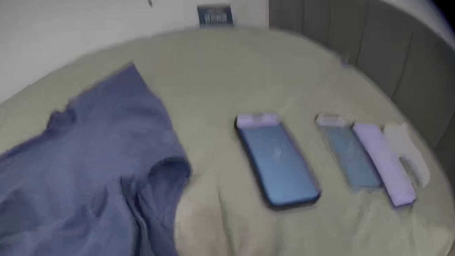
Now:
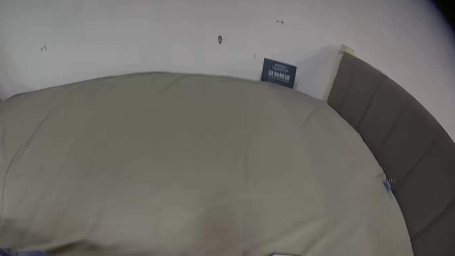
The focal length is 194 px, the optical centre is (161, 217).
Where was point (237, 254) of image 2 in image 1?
[200, 127]
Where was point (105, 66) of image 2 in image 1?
[52, 61]
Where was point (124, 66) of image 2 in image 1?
[70, 55]
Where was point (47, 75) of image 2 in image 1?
[2, 88]
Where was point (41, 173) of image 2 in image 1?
[8, 148]
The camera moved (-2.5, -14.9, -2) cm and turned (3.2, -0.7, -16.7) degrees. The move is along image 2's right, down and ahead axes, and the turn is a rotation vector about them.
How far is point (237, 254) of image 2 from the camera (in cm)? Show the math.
Same point in image 1: (200, 127)
Lens distortion: too large to triangulate
Depth ≈ 28.0 cm
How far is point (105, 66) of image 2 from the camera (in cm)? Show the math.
Same point in image 1: (52, 61)
Lens distortion: too large to triangulate
Depth ≈ 80.5 cm
